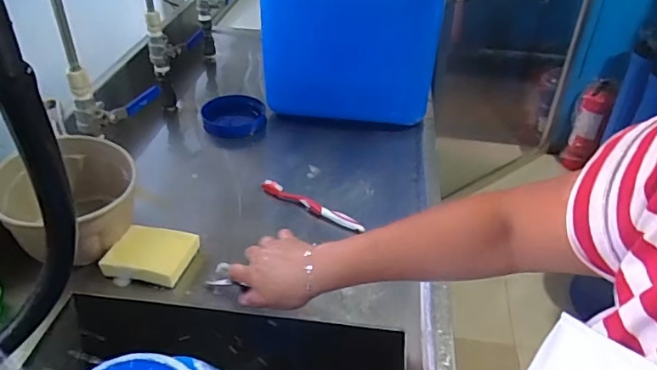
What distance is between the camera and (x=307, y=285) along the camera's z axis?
525 mm

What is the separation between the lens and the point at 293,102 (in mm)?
935

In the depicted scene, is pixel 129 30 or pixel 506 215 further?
pixel 129 30

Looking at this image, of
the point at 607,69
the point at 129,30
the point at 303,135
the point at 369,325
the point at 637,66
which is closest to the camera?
the point at 369,325

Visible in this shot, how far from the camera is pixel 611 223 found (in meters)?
0.298

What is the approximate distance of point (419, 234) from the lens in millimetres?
491

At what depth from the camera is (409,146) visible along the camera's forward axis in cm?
91.3

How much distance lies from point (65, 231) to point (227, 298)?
27.1 cm

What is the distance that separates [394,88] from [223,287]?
0.492 m

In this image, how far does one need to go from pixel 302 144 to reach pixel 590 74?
177.0 cm

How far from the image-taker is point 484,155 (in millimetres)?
2412

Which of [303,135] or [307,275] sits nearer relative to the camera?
[307,275]

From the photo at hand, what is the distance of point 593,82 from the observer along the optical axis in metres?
2.134

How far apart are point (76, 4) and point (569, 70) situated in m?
2.000

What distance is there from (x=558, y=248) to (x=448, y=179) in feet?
6.428

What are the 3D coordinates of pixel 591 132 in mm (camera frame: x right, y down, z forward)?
(1237, -248, 2217)

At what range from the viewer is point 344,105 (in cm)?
93.4

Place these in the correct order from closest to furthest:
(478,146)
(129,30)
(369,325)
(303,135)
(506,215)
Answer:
1. (506,215)
2. (369,325)
3. (303,135)
4. (129,30)
5. (478,146)

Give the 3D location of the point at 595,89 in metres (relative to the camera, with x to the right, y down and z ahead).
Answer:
(1.206, -0.430, 2.121)

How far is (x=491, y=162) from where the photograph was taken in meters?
2.366

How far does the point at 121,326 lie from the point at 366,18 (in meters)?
0.609

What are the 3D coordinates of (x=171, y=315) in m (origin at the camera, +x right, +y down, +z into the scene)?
(-0.214, 0.178, 0.690)
